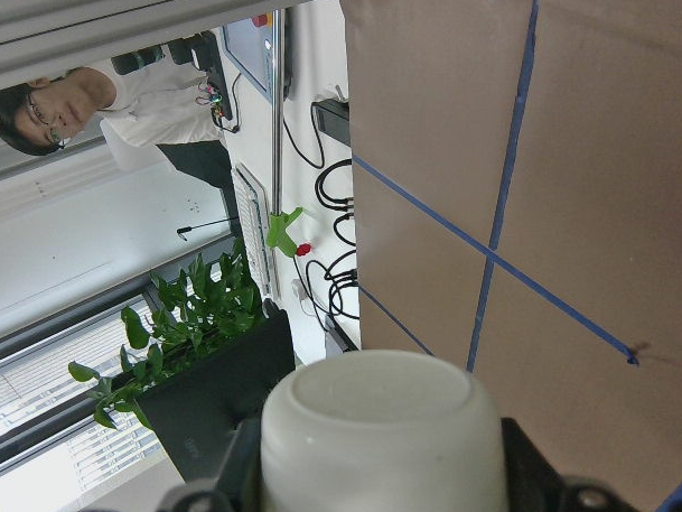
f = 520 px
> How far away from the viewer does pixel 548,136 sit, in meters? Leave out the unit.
0.405
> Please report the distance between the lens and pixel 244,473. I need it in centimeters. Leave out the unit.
12.3
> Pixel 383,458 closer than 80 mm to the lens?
No
